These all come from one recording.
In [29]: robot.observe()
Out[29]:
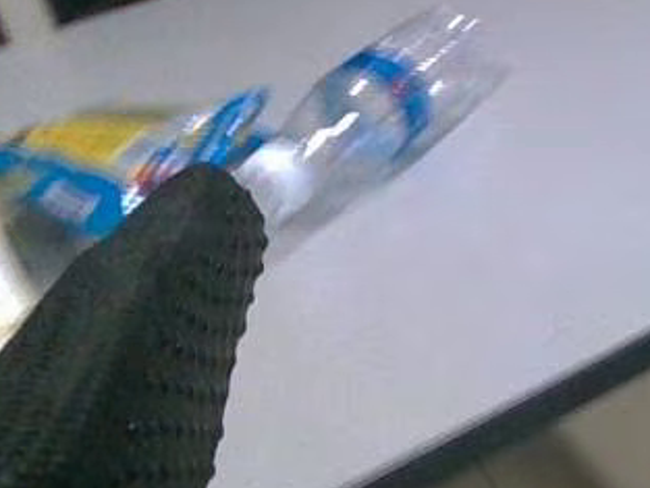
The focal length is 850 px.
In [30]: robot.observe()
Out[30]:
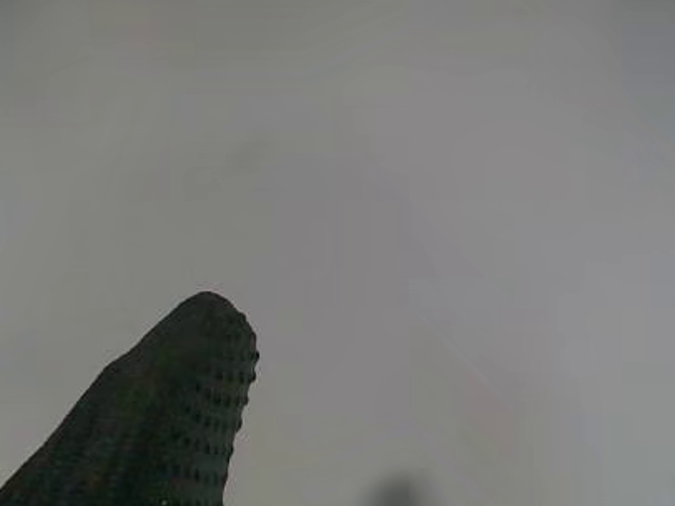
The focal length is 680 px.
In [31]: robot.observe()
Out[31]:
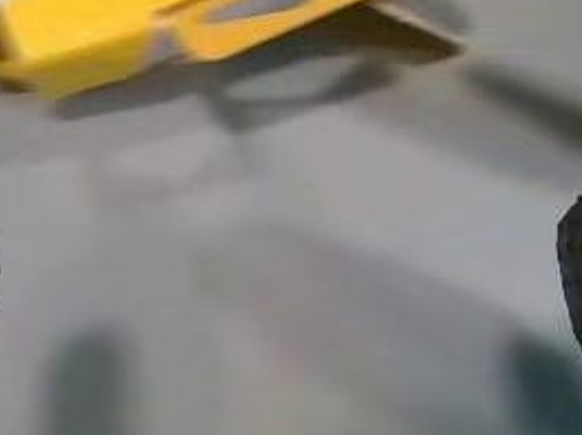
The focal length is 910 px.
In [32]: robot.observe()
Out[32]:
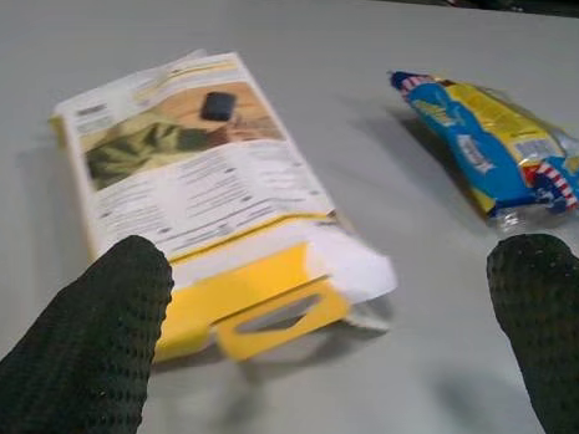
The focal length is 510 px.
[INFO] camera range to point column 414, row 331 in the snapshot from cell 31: 0.169m.
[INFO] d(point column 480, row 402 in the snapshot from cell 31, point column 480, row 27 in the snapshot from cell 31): 0.106m.
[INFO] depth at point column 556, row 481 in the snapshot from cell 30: 0.158m.
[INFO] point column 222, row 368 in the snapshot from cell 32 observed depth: 0.193m.
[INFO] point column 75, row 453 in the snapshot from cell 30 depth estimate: 0.066m.
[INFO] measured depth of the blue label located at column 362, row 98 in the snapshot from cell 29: 0.376m.
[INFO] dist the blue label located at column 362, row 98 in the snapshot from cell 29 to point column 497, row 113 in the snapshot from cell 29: 0.077m.
